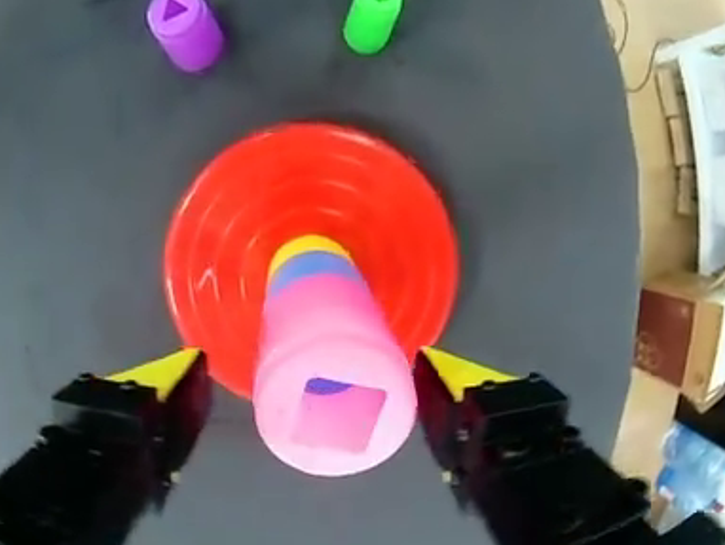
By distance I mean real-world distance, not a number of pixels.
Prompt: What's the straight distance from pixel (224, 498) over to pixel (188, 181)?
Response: 23.9 centimetres.

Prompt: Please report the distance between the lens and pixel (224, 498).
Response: 26.6 centimetres.

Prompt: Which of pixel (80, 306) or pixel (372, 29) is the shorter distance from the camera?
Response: Pixel (372, 29).

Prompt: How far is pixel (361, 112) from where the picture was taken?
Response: 22.7 centimetres.

